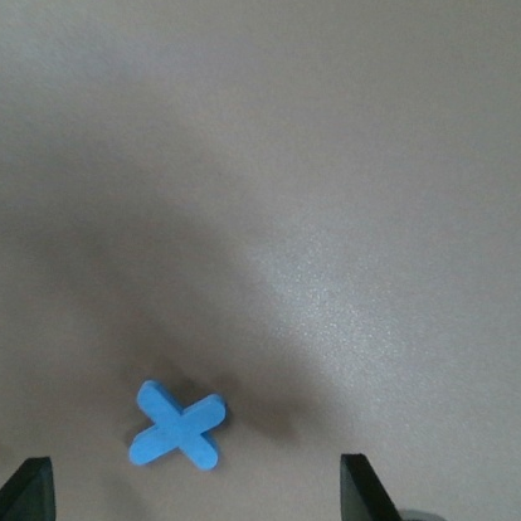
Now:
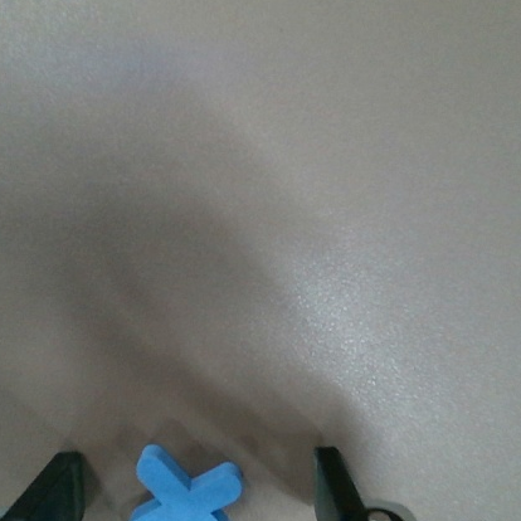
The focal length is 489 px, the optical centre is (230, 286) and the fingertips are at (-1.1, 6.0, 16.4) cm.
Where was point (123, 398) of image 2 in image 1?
[125, 342]
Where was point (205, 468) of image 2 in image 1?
[194, 399]
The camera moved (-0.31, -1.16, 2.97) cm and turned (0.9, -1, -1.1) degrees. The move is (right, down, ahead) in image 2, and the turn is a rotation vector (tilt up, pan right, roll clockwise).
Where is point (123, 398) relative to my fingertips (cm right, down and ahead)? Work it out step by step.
In image 1: (125, 342)
Lens distortion: small
Without the rotation = (125, 342) rotated by (-0.9, 1, 1.1) degrees = (133, 348)
Shift in y = 348 - 398 = -50 px
Pixels from centre = 348 - 286 = 62 px
Depth = (focal length · move down - pixels from centre · move ahead) / shift = (489 · (-1.16) - 62 · 2.97) / (-50) = (-567.24 - 184.14) / (-50) = -751.38 / (-50) = 15.0 cm
Right of the camera = (x - centre x) · depth / focal length = (123 - 230) · 15.0 / 489 = -3.3 cm
Down from the camera = (y - centre y) · depth / focal length = (398 - 286) · 15.0 / 489 = 3.4 cm
Offset = (right, down, depth) - fingertips = (-3.3, 3.4, 15.0) - (-1.1, 6.0, 16.4) = (-2.2, -2.6, -1.4) cm
Would closing now pinch that exact spot? no
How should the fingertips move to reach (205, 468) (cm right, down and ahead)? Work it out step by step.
In image 1: (194, 399)
Lens distortion: small
Without the rotation = (194, 399) rotated by (-0.9, 1, 1.1) degrees = (200, 406)
Shift in y = 406 - 468 = -62 px
Pixels from centre = 406 - 286 = 120 px
Depth = (focal length · move down - pixels from centre · move ahead) / shift = (489 · (-1.16) - 120 · 2.97) / (-62) = (-567.24 - 356.4) / (-62) = -923.64 / (-62) = 14.9 cm
Right of the camera = (x - centre x) · depth / focal length = (205 - 230) · 14.9 / 489 = -0.8 cm
Down from the camera = (y - centre y) · depth / focal length = (468 - 286) · 14.9 / 489 = 5.5 cm
Offset = (right, down, depth) - fingertips = (-0.8, 5.5, 14.9) - (-1.1, 6.0, 16.4) = (0.3, -0.5, -1.5) cm
Would closing now pinch that exact spot? yes
